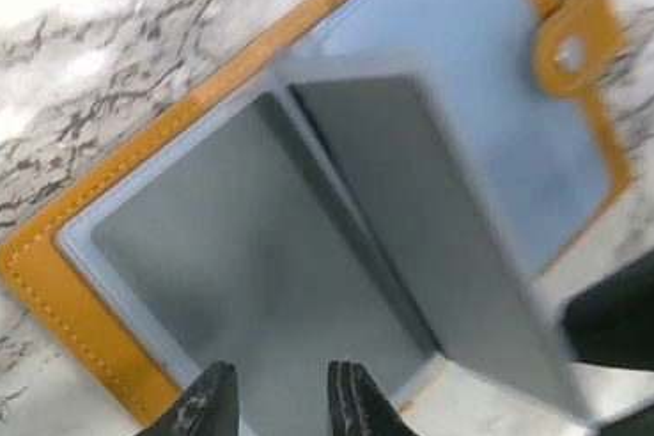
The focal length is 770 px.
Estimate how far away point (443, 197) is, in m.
0.157
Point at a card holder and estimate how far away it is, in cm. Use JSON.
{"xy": [220, 241], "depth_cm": 17.8}
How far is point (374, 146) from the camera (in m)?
0.164
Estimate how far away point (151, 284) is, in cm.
17.4
